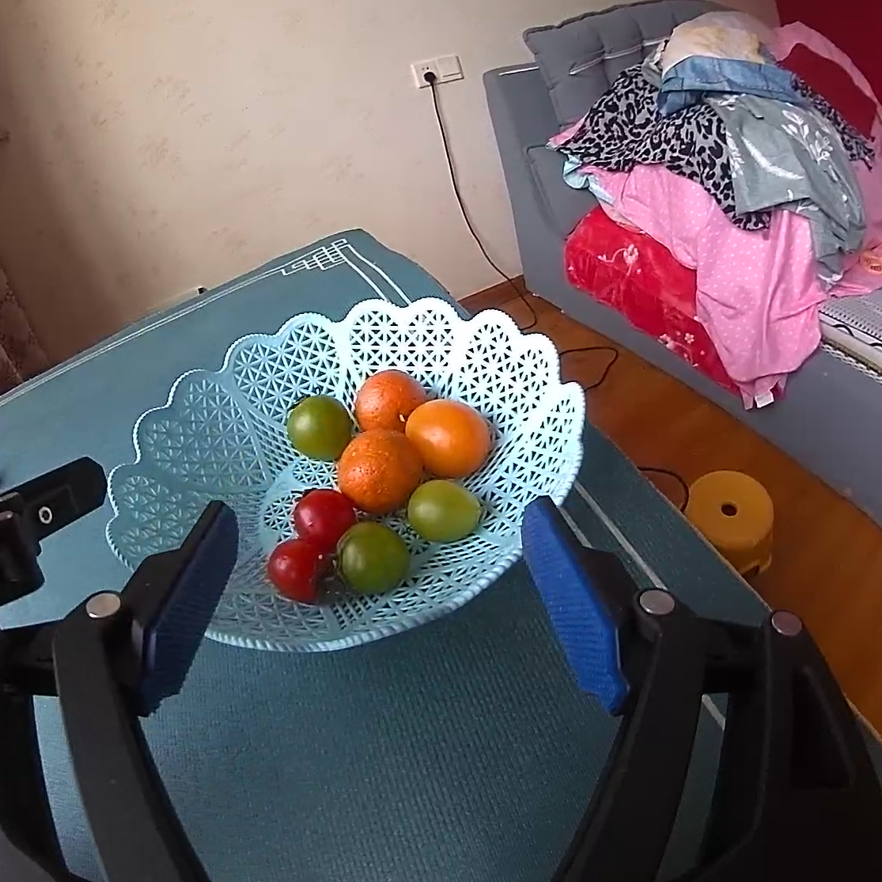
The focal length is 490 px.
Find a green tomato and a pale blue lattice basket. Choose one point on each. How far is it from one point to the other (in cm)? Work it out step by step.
Green tomato: pixel (444, 511), depth: about 18.9 cm
Pale blue lattice basket: pixel (215, 443), depth: about 25.8 cm
Gap in the image plane: about 11.8 cm
Depth gap = 25.8 - 18.9 = 6.9 cm
Straight-line distance = sqrt(gap in the image plane^2 + depth gap^2) = sqrt(11.8^2 + 6.9^2) = 13.7 cm
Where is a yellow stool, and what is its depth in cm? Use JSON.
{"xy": [729, 507], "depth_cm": 71.2}
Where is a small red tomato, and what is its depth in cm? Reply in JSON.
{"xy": [325, 514], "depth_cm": 19.9}
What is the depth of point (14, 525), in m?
0.09
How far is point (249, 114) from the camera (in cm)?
126.9
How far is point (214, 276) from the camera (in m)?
1.46
